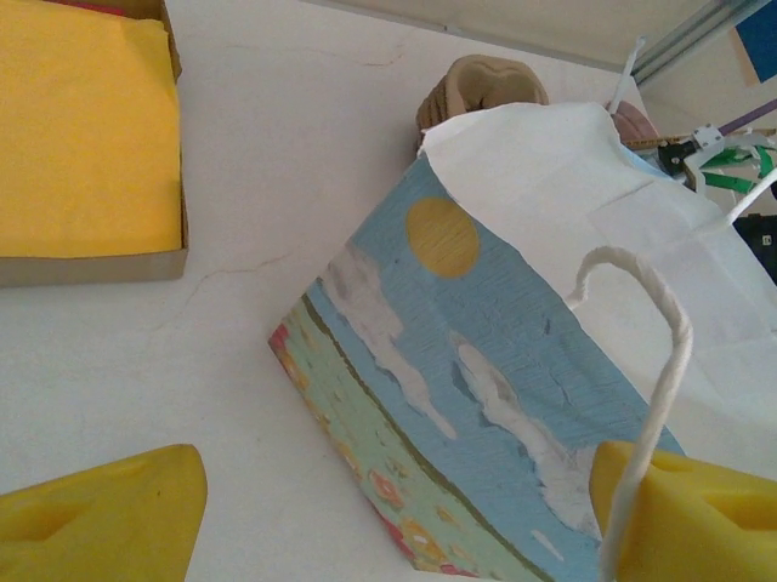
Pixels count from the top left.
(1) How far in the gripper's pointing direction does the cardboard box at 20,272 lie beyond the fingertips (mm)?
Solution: 188 mm
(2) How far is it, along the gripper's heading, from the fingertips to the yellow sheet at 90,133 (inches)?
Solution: 10.8 in
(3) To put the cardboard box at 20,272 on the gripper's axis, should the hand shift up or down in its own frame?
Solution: down
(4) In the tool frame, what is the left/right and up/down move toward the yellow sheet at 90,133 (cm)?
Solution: 21.2 cm to the left, then 2.8 cm up
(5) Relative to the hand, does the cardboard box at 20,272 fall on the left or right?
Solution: left
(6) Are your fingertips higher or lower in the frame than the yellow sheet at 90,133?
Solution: lower
